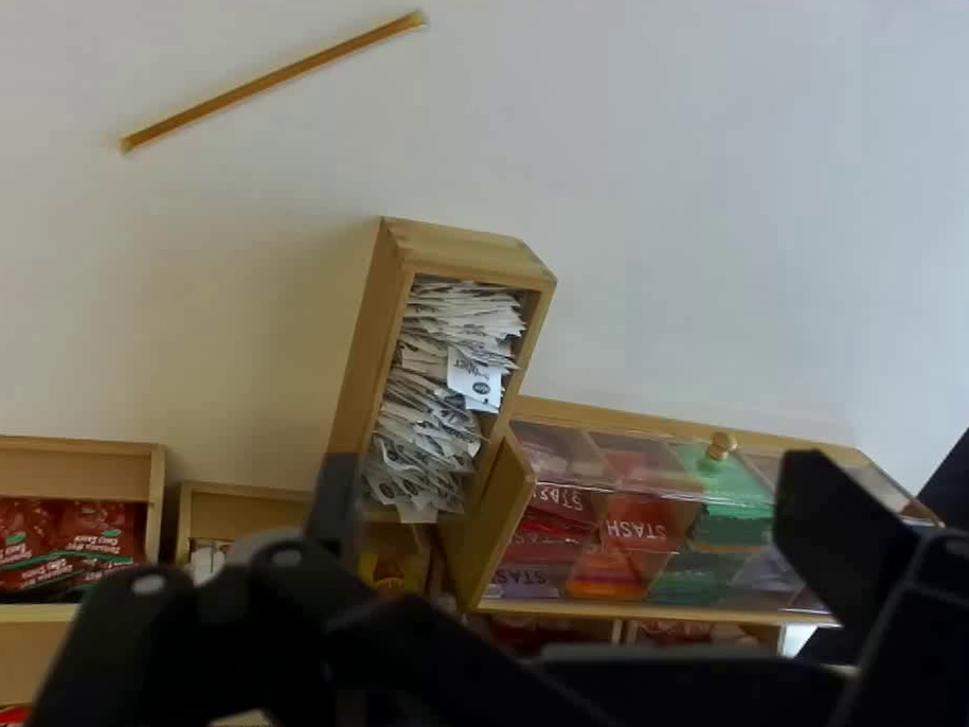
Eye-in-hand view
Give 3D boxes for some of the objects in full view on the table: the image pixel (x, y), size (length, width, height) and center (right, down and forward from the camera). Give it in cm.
- wooden box: [406, 250]; [15.0, 9.2, 5.8]; [-3.3, -0.8, 46.5] cm

